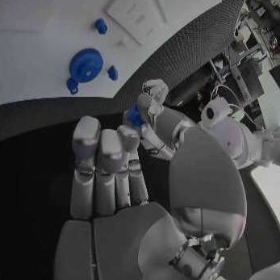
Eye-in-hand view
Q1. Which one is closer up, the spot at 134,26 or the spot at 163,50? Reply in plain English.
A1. The spot at 134,26 is in front.

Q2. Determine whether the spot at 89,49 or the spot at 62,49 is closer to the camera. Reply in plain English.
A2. It's the spot at 62,49.

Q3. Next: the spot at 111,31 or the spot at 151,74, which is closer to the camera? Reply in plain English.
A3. The spot at 111,31 is closer.

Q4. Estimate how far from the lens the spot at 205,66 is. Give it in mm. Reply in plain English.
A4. 1012 mm or so.

